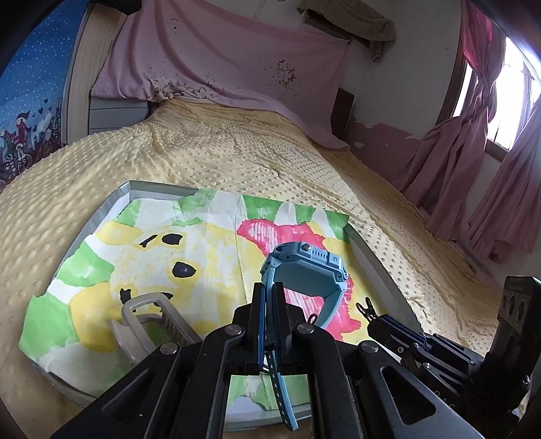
From the viewpoint of this photo, the point at column 312, row 190 is 0.479 meters away.
The image puts the point at column 232, row 202 at a depth of 0.273 meters.
Seen from the camera, the point at column 338, row 203 lies at a depth of 0.473 meters.
The point at column 404, row 95 has a depth from the camera of 0.946 meters.
